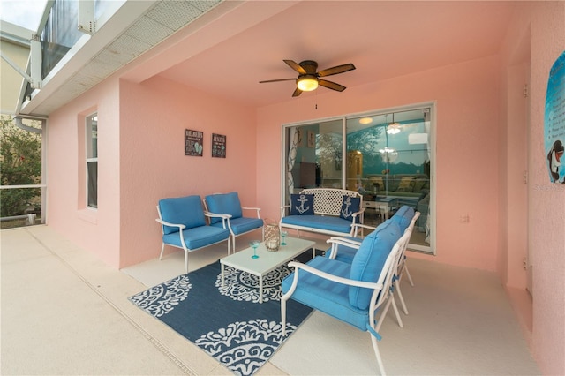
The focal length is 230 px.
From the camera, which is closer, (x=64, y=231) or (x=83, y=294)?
(x=83, y=294)

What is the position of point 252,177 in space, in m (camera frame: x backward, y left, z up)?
(-5.23, 0.70, 0.23)

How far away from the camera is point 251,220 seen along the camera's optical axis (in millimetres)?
4031

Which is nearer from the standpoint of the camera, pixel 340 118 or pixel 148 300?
pixel 148 300

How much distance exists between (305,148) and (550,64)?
363 cm

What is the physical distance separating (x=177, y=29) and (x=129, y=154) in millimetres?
1865

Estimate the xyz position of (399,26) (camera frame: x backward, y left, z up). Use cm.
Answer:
(-229, -117, 162)

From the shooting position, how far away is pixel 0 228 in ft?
16.5

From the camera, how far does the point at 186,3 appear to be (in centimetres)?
168

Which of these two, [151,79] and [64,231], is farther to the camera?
[64,231]

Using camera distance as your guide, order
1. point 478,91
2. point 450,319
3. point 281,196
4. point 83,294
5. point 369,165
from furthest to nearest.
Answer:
point 281,196, point 369,165, point 478,91, point 83,294, point 450,319

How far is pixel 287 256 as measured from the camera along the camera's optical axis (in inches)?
103

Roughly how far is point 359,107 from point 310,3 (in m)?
2.27

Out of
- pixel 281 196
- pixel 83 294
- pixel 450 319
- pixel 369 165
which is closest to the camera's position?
pixel 450 319

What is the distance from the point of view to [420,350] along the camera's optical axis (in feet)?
5.44

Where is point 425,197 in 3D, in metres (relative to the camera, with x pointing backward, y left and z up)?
(-3.52, -2.21, -0.14)

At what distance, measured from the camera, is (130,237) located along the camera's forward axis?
10.3 feet

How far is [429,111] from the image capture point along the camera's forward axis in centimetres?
345

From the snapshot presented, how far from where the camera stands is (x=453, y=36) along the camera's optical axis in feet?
8.18

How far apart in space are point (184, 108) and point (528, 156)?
4.48 metres

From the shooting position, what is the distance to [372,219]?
13.3 feet

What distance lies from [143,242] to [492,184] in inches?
191

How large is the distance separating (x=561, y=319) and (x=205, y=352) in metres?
2.14
